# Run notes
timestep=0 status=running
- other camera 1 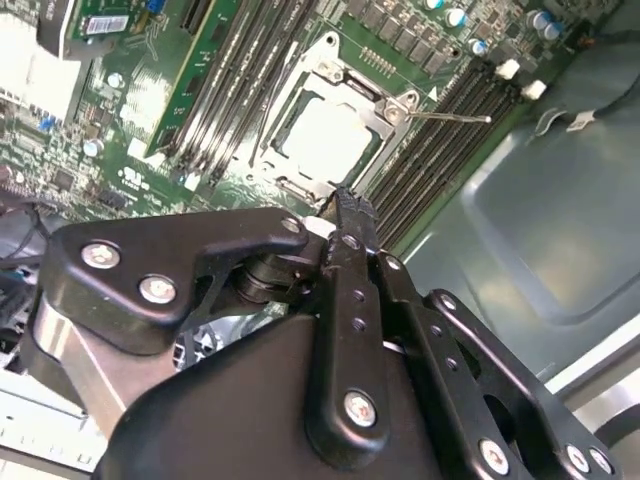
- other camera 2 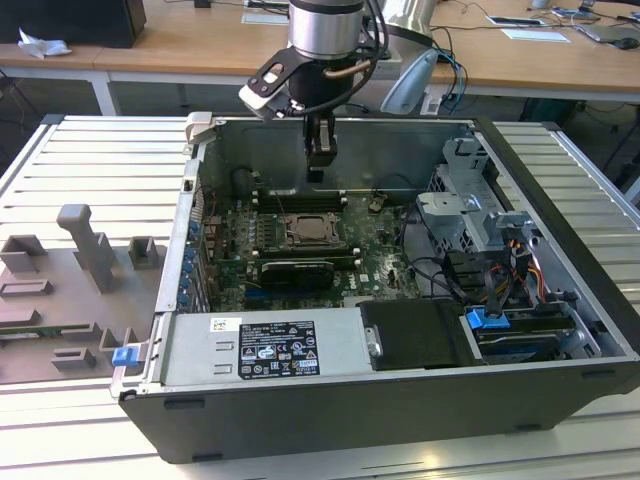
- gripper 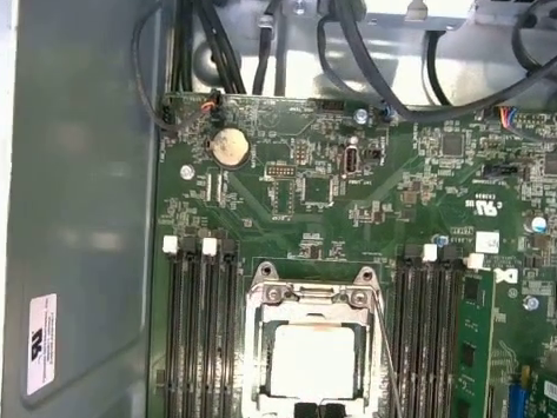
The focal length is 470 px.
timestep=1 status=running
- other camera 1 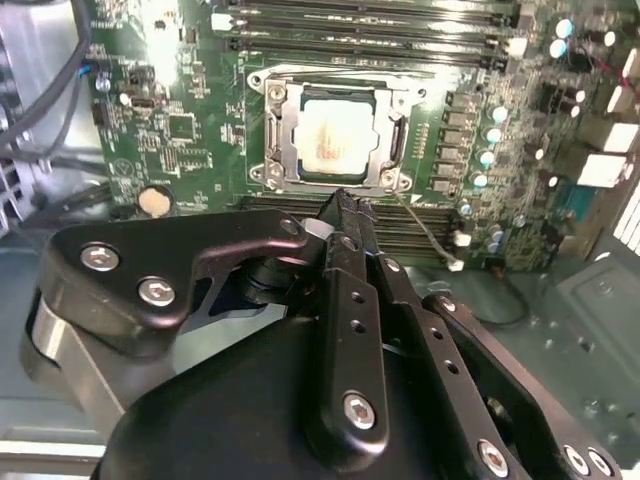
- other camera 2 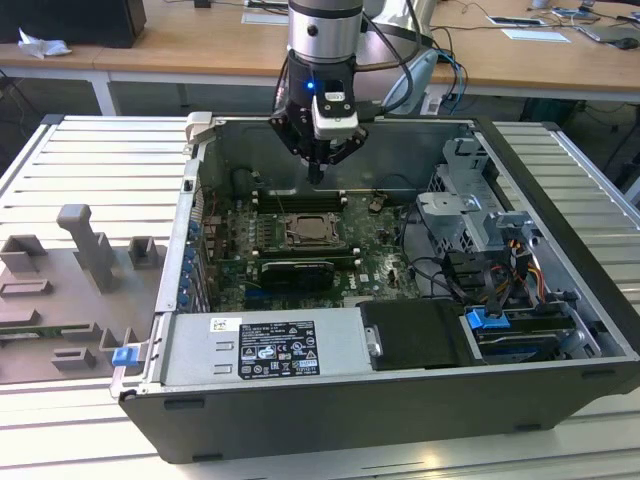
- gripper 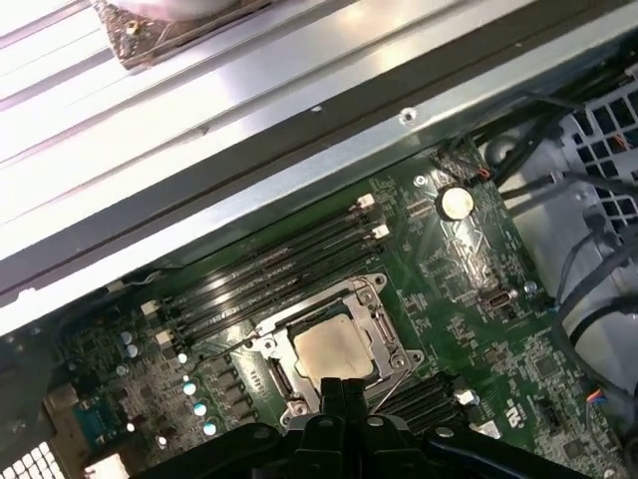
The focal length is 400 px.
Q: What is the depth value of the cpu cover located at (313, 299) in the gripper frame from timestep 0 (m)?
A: About 0.250 m from the camera.
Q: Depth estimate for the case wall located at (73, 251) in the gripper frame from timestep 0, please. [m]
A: 0.166 m, roughly.
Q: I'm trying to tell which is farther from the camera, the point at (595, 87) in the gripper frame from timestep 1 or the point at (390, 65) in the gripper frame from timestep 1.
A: The point at (390, 65) in the gripper frame from timestep 1 is the farther one.
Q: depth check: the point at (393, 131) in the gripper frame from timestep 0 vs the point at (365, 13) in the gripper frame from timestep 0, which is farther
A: The point at (393, 131) in the gripper frame from timestep 0 sits farther back.
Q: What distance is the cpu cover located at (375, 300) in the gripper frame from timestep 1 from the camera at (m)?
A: 0.252 m, roughly.
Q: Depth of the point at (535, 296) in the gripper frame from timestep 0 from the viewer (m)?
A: The point at (535, 296) in the gripper frame from timestep 0 sits about 0.252 m away.
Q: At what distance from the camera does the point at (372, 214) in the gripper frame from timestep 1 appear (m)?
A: The depth is 0.239 m.
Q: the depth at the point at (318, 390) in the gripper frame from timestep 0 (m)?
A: The camera is 0.245 m from the point at (318, 390) in the gripper frame from timestep 0.
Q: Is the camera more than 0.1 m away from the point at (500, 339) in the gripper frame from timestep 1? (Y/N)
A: Y
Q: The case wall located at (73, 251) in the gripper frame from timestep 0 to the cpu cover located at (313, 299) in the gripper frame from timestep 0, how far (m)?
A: Roughly 0.129 m in a straight line.
